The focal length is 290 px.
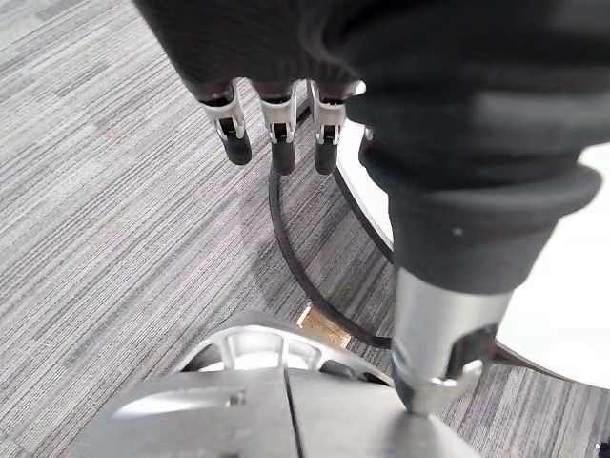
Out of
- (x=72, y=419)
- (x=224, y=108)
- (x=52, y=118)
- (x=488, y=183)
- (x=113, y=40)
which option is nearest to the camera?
(x=488, y=183)

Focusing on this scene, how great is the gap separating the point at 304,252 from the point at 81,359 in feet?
1.324

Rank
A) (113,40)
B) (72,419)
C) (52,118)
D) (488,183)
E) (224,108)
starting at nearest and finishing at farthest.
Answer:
(488,183)
(224,108)
(72,419)
(52,118)
(113,40)

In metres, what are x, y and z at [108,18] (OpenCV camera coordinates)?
(-0.433, -0.463, 0.606)

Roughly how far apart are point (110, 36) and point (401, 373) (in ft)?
2.675

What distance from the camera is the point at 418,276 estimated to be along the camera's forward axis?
0.074 metres

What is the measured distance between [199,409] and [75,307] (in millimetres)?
468

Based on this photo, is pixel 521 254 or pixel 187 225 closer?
pixel 521 254

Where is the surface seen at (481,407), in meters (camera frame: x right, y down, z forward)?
(0.382, 0.385, 0.654)

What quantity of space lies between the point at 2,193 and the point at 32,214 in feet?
0.198

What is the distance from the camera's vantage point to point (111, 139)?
53.7cm

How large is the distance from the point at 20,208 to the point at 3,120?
0.553 feet

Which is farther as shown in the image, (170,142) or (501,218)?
(170,142)

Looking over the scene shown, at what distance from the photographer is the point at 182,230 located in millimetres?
533

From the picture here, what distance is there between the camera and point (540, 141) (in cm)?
4.8

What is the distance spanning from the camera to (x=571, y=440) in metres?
0.702

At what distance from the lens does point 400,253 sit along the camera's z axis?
0.251ft

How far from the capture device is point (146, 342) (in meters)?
0.477

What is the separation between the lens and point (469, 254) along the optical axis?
0.063 metres

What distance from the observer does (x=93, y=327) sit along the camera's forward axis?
462 millimetres

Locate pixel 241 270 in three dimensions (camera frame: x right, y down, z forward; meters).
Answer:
(-0.135, 0.062, 0.544)

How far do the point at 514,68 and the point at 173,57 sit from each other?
8.2 cm

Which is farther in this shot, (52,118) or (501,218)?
(52,118)
